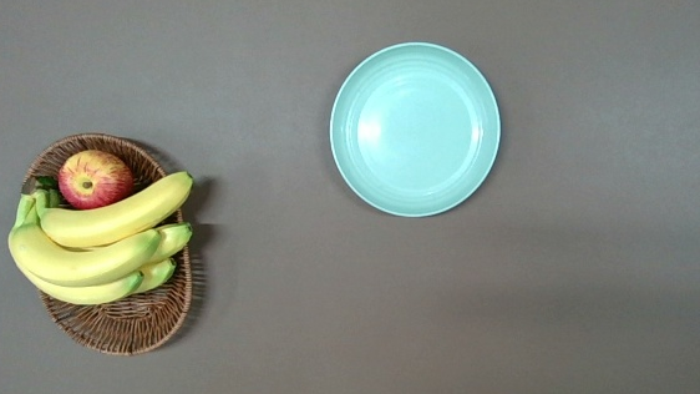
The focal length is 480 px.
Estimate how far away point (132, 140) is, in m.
0.60
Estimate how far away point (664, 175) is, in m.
0.58
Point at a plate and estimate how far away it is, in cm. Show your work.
Position in the image: (415, 116)
Edges: (415, 43), (415, 216)
Span in the image = 216 − 43 = 173 px
Physical span ≈ 19.9 cm
Distance = focal length × physical span ÷ span in the image = 480 × 19.9 ÷ 173 = 55.2 cm
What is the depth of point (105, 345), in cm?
61.8
